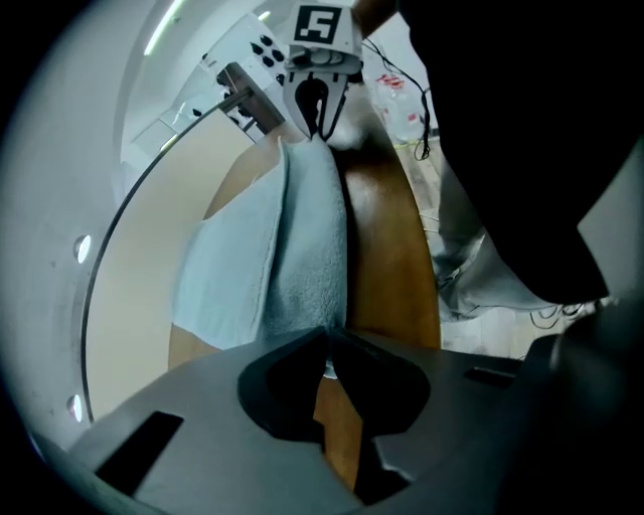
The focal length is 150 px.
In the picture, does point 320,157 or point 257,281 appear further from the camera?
point 320,157

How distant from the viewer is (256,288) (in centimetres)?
16.0

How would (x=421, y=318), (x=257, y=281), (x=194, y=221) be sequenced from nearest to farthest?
(x=421, y=318)
(x=257, y=281)
(x=194, y=221)

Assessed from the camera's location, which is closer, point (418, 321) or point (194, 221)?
point (418, 321)

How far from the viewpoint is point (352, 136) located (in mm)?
202

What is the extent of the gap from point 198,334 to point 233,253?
0.553ft

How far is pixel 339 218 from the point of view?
14.2 centimetres

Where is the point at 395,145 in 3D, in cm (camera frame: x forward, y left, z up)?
(118.5, -67.7, 105.7)

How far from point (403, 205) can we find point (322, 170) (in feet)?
0.360

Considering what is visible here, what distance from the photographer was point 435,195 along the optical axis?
2.841ft

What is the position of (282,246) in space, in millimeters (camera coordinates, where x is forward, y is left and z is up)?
(157, 46, 9)

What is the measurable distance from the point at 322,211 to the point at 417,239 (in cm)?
9.1

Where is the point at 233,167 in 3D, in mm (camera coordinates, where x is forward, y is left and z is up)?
(514, 373, 361)

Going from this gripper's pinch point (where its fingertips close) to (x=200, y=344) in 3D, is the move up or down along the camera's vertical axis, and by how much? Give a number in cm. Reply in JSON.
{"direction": "down", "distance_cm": 10.3}

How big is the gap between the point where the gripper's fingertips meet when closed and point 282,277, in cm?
6.8

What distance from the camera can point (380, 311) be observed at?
10.1 centimetres

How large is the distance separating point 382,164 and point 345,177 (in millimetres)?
46

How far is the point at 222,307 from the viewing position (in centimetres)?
19.1

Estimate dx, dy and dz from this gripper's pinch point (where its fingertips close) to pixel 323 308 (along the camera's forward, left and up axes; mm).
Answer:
(9, 9, 10)

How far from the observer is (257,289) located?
0.520 ft

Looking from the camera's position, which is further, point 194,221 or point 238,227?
point 194,221

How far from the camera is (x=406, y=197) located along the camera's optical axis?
0.124 m

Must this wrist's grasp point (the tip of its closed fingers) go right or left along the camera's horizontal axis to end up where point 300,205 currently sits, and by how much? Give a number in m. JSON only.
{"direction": "left", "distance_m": 0.036}

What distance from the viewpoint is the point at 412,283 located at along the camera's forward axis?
0.321ft

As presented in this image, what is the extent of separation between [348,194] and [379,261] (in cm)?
8.5

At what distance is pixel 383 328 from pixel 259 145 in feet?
2.175

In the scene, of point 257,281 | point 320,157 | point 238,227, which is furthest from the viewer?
point 238,227
